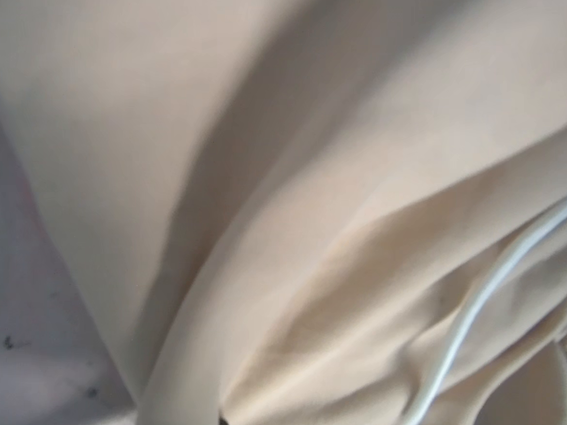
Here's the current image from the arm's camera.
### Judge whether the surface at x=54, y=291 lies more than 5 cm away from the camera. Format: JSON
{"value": true}

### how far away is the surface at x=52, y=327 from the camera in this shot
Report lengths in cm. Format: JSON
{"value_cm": 7.1}

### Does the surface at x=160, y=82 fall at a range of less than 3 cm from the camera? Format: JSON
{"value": false}

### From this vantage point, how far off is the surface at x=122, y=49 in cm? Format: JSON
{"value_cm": 6.1}

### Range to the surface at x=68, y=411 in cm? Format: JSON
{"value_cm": 7.6}

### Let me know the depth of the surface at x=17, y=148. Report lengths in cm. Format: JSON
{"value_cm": 6.2}

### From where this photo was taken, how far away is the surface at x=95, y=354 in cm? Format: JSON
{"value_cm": 7.9}

